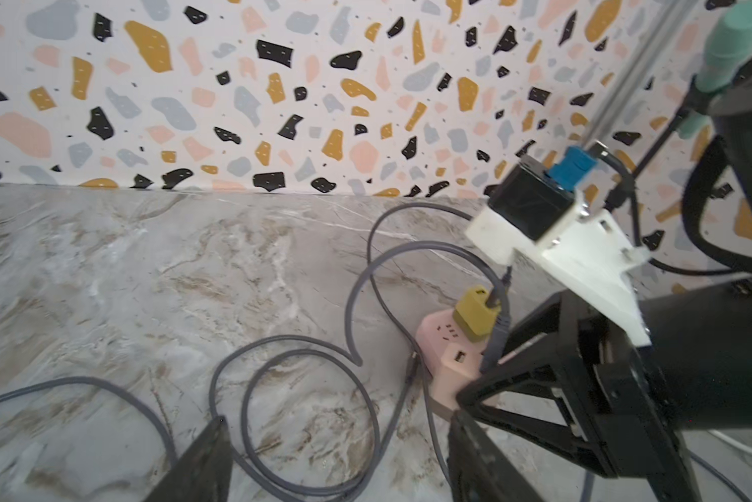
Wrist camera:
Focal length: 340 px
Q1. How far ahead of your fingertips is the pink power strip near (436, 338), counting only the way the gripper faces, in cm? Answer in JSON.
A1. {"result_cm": 22.6}

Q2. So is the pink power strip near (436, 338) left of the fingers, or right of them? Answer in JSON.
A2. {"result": "right"}

